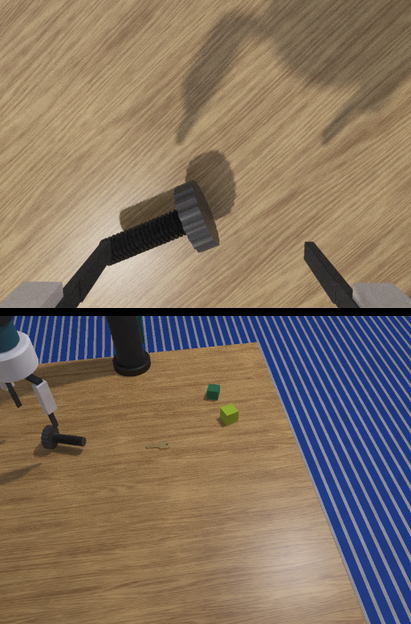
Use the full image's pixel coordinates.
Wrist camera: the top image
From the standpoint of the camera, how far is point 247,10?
20.5 centimetres

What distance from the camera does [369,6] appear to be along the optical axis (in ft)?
0.669

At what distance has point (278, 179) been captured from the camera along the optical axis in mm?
224

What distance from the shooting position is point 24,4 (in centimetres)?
20.7

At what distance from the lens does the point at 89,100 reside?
0.217 m

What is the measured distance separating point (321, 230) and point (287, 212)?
3.1 centimetres

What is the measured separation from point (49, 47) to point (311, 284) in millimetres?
269

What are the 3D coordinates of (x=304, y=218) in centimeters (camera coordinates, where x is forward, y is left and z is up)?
(22.8, -7.7, -5.1)

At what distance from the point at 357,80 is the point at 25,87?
0.794 feet

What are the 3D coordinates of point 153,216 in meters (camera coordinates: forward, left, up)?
(0.230, 0.041, -0.049)

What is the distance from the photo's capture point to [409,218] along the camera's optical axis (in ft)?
0.744

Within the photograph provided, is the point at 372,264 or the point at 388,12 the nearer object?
the point at 388,12

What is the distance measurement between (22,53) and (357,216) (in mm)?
279

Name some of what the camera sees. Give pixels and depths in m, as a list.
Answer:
- bolt (170, 226): 0.197 m

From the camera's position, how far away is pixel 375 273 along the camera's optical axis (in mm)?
234

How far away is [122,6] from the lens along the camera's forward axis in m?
0.206

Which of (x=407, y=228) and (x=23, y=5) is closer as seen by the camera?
(x=23, y=5)
